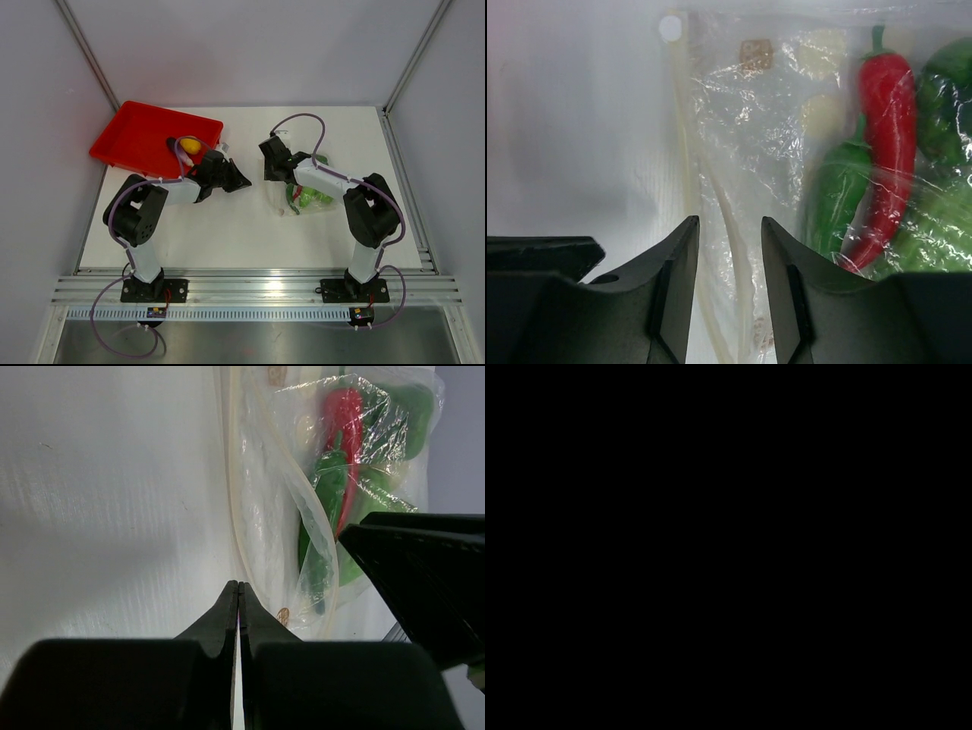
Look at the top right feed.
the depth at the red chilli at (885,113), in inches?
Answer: 6.9 in
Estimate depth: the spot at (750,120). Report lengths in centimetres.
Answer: 20.5 cm
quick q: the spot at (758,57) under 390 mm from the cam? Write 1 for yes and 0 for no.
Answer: 1
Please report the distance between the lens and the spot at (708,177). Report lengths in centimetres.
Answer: 21.4 cm
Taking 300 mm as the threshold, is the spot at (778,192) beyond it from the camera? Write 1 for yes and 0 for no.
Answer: 0
